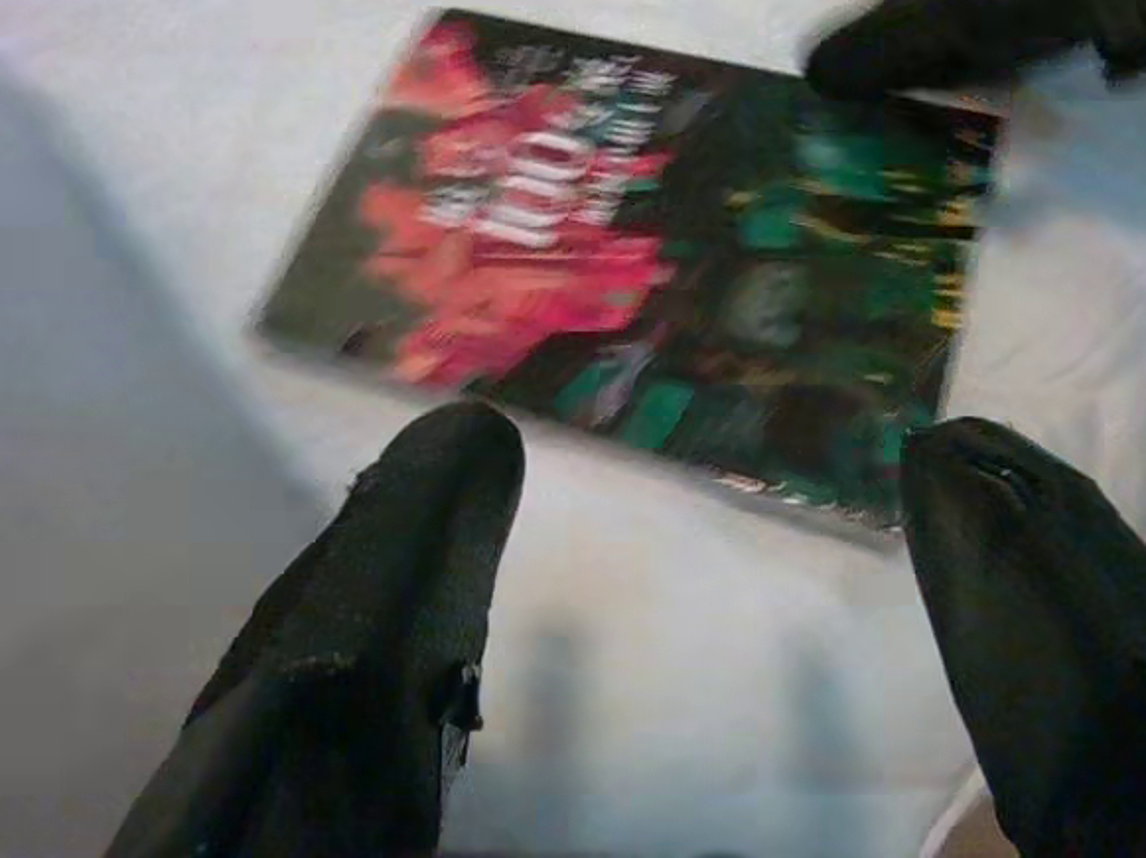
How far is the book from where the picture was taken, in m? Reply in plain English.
Somewhere near 0.236 meters.

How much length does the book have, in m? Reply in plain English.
Roughly 0.199 meters at its longest.

